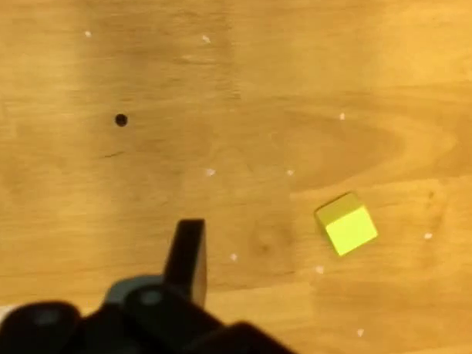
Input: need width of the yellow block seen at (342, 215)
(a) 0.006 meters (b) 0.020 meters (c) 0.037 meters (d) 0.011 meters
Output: c
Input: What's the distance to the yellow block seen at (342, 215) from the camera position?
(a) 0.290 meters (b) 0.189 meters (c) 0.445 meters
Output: c
